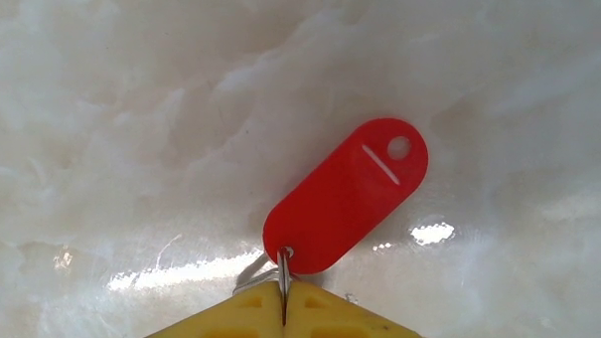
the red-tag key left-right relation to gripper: right
